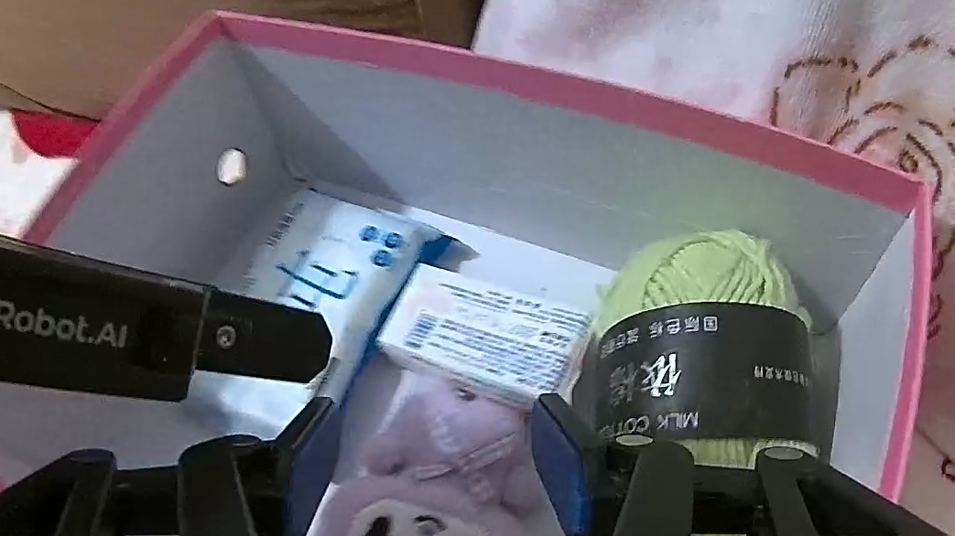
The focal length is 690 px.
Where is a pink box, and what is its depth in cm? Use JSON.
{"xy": [528, 79], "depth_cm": 22.0}
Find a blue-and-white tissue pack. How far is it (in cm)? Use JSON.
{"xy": [327, 266], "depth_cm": 29.1}
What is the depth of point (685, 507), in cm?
7.9
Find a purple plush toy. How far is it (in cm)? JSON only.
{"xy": [428, 495], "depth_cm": 21.9}
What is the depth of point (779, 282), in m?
0.200
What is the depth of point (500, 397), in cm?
24.9
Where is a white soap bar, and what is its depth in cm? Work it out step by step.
Position in the image: (482, 335)
Opposite edges: (465, 386), (500, 288)
Apparent span = sqrt((500 - 465)^2 + (386 - 288)^2) = 104 px
Actual span ≈ 4.2 cm
Depth = focal length * actual span / apparent span = 690 * 4.2 / 104 = 27.9 cm
